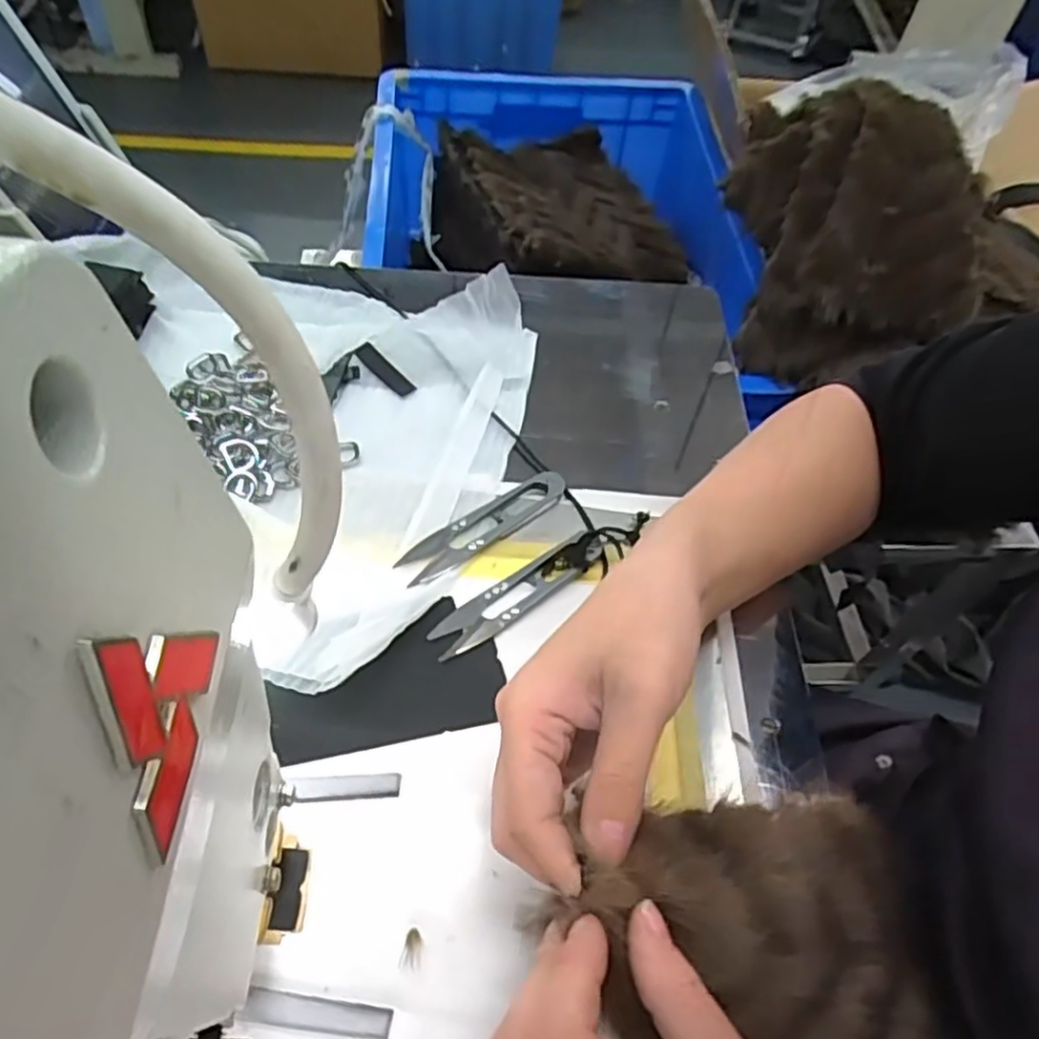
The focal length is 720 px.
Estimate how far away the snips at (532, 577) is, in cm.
35.7
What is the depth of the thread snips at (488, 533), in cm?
37.9
